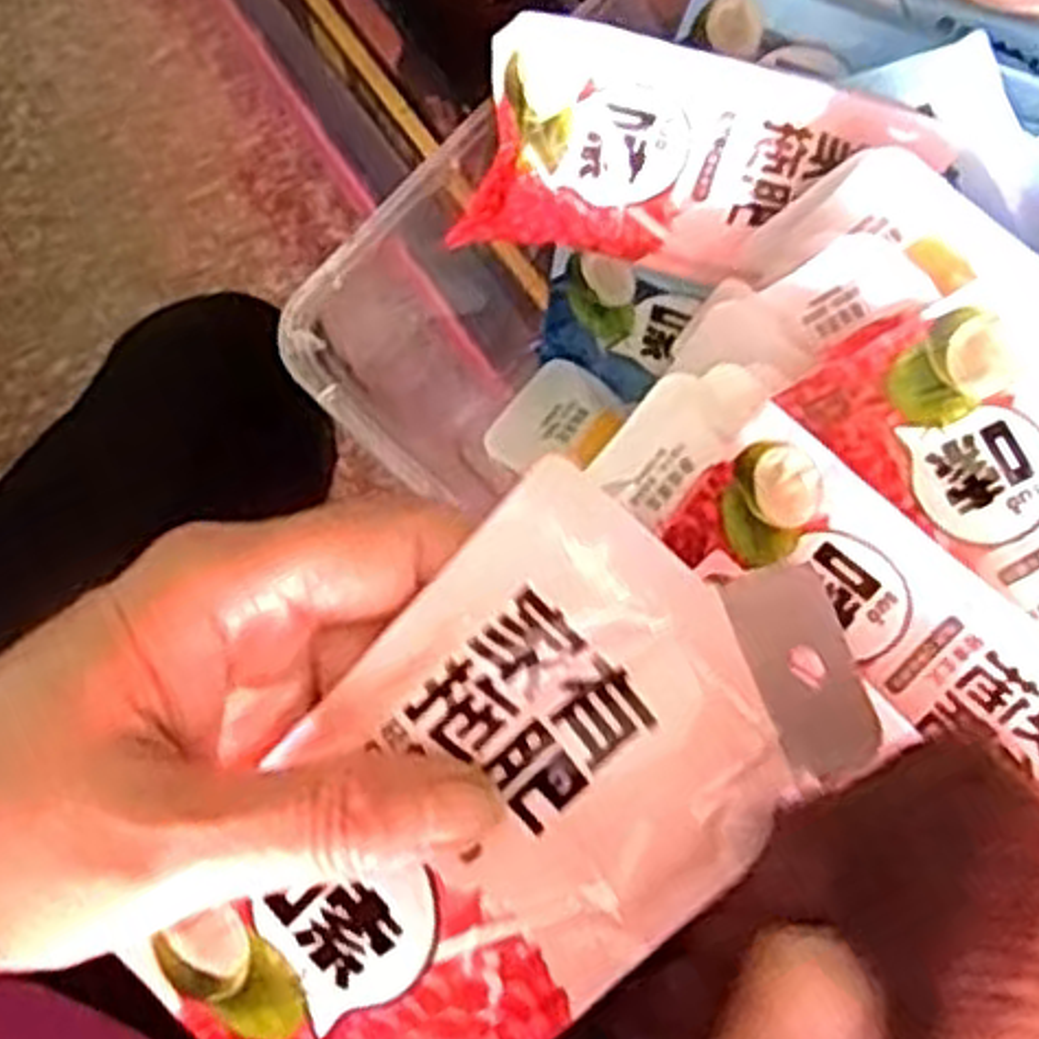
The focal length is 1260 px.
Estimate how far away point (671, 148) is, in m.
0.355
